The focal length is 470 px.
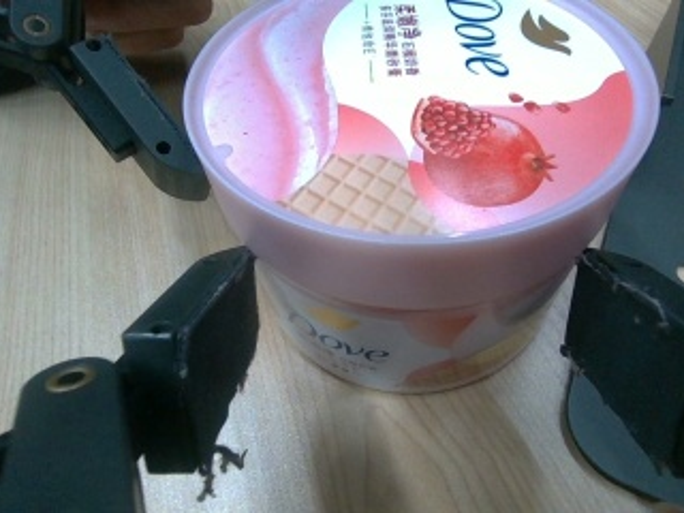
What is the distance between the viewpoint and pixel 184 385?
6.4 centimetres

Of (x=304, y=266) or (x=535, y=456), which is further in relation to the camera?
(x=535, y=456)

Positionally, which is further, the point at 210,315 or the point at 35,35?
the point at 35,35

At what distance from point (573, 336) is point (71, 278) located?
15.6 cm

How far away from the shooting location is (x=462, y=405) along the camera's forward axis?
0.124m

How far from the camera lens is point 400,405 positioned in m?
0.126

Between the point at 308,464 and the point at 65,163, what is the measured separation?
16.0 cm

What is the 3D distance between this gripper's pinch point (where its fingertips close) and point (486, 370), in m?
0.035

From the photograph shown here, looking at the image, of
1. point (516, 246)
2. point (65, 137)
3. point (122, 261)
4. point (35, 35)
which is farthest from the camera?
point (65, 137)

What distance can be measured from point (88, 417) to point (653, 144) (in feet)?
0.651

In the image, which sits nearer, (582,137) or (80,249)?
(582,137)

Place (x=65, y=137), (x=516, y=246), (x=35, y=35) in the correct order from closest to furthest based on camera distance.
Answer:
(x=516, y=246) < (x=35, y=35) < (x=65, y=137)

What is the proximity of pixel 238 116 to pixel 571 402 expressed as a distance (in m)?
0.107

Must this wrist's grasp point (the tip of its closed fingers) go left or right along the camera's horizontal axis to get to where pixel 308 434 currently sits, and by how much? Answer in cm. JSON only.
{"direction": "left", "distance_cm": 2.4}

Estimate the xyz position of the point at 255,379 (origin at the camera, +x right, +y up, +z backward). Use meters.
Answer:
(-0.025, -0.035, -0.135)

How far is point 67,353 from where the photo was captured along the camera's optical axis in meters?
0.146

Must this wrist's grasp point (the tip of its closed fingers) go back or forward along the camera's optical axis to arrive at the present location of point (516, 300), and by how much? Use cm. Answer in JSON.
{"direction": "back", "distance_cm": 3.4}

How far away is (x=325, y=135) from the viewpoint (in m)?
0.077

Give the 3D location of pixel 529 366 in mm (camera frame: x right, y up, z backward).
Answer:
(53, -31, -129)

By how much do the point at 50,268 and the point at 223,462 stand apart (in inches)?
3.82

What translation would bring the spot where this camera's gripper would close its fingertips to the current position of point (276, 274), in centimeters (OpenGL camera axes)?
(-2.7, 0.3, 2.8)

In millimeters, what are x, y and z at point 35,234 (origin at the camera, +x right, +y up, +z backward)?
(-112, 8, -176)

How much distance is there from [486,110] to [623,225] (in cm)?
10.3

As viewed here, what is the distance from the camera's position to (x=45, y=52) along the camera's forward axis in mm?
108

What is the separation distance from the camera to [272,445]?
12.3cm

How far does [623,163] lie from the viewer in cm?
6.8

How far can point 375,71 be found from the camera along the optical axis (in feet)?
0.277
